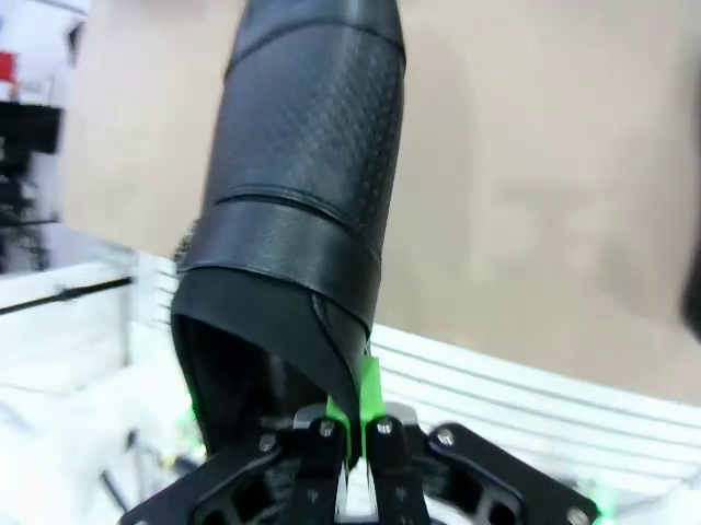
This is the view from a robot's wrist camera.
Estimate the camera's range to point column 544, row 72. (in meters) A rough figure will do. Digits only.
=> 0.27
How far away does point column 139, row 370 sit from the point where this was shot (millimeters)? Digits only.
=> 565
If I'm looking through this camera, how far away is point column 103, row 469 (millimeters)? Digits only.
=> 433
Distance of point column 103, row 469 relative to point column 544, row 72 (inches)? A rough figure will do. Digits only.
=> 27
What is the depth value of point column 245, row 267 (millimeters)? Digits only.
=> 107
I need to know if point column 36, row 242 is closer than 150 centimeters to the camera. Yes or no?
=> No
